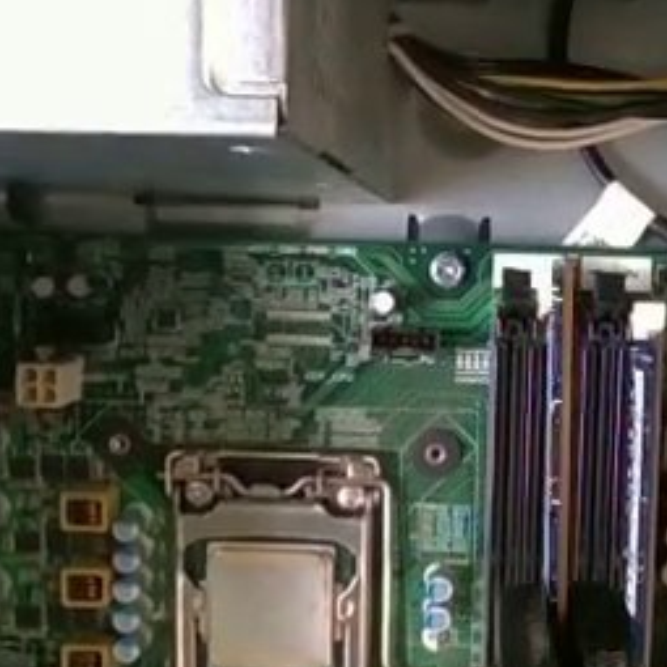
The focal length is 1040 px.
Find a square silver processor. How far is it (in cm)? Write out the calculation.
Pixel: (265, 618)
Edges: (205, 609), (333, 614)
Span in pixels = √((333 - 205)² + (614 - 609)²) = 128 px
Actual span ≈ 3.0 cm
Depth = focal length · actual span / span in pixels = 1040 · 3.0 / 128 = 24.4 cm
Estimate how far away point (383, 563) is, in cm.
24.5
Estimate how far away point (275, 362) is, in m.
0.244
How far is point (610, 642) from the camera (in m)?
0.141
